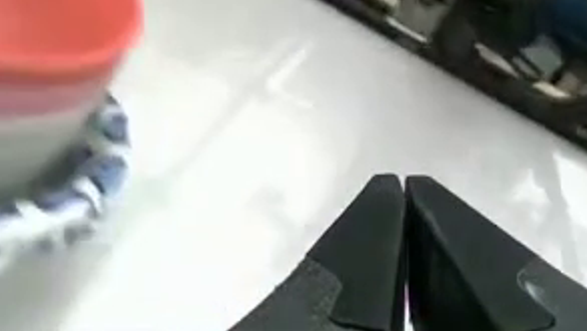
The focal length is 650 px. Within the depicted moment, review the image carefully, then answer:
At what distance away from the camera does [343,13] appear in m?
0.766

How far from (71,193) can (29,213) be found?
0.91 inches

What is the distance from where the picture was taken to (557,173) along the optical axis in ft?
2.199

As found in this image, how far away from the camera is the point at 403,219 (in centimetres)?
8.9

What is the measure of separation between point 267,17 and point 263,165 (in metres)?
0.265

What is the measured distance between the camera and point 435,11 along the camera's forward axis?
749 mm

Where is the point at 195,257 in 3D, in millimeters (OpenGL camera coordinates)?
(-50, -47, -350)

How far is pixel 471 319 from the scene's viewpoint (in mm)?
68

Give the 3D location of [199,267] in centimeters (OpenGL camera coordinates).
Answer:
(-4.7, -5.1, -34.5)

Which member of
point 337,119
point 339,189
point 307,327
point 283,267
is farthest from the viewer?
point 337,119

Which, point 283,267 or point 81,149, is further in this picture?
point 283,267

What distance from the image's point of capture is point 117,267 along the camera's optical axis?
323 mm

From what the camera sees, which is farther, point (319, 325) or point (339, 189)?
point (339, 189)

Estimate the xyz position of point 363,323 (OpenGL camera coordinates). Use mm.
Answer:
(7, -15, -63)

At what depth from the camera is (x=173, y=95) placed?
1.525 feet

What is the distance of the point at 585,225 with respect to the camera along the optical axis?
0.594 m

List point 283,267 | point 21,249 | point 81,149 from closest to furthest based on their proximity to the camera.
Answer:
point 21,249, point 81,149, point 283,267

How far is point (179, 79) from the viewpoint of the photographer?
1.592ft

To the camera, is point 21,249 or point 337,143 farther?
point 337,143

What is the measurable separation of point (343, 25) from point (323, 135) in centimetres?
26.9

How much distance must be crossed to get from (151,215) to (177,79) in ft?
0.501

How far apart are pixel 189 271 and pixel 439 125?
362 millimetres
